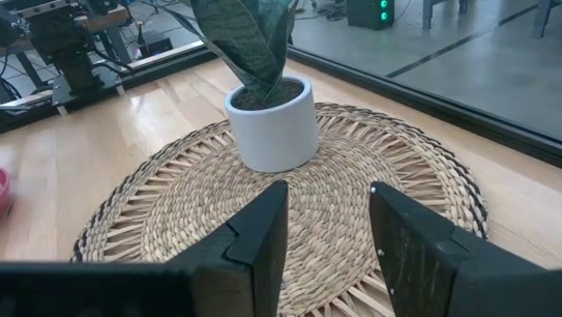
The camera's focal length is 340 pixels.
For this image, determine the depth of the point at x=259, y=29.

About 27.5 cm.

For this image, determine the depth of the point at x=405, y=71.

About 216.8 cm.

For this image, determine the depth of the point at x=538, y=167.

About 30.3 cm.

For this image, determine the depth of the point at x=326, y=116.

About 44.7 cm.

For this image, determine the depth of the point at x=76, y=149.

About 51.7 cm.

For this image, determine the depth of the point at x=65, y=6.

About 53.7 cm.

